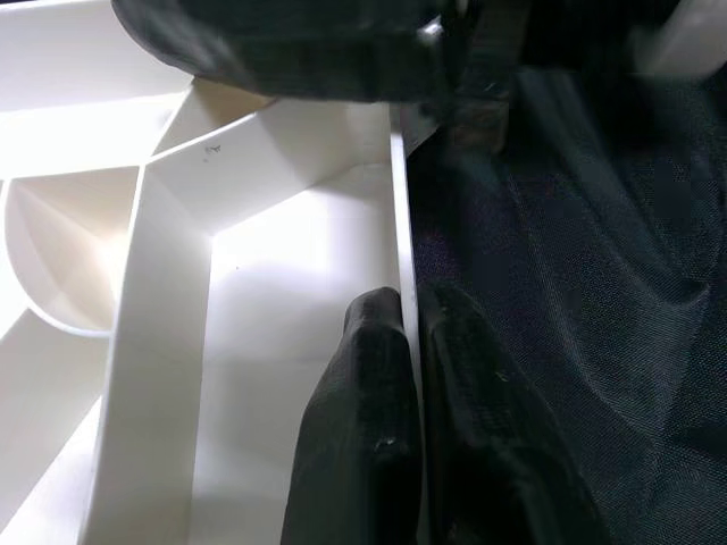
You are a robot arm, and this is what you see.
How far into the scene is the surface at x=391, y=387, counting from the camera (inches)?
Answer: Looks like 2.5 in.
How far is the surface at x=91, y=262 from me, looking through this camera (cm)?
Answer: The camera is 14.1 cm from the surface at x=91, y=262.
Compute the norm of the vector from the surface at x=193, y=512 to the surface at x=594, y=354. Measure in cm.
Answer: About 11.3 cm, straight-line.
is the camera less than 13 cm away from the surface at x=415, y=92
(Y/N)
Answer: Y.
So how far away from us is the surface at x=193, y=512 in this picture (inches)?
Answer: The depth is 4.5 in.
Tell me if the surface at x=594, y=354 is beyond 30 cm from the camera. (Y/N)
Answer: N.
